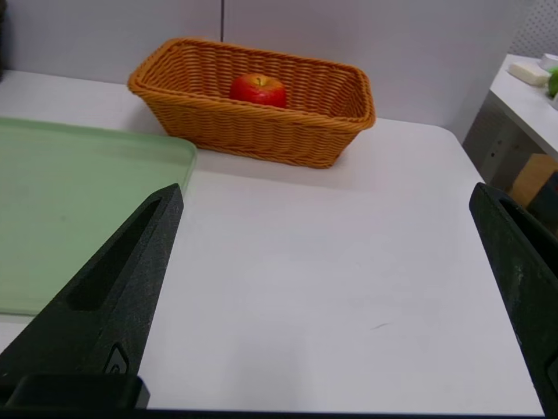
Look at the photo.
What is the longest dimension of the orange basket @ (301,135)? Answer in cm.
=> At its longest, the orange basket @ (301,135) measures roughly 28.3 centimetres.
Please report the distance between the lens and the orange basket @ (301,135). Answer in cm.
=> Looking through the camera, the orange basket @ (301,135) is about 44.8 centimetres away.
